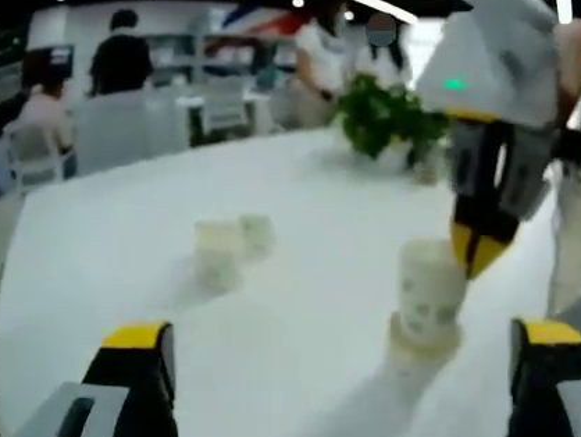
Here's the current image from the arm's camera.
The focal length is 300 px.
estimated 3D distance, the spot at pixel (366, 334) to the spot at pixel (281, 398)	14 cm
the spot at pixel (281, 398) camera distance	27 cm
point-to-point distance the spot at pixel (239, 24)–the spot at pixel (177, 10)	134 cm
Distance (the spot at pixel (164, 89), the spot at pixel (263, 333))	103 cm
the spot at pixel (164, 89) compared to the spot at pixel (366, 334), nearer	the spot at pixel (366, 334)
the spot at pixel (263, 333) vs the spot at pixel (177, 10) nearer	the spot at pixel (263, 333)
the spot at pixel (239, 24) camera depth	486 cm
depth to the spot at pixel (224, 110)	285 cm
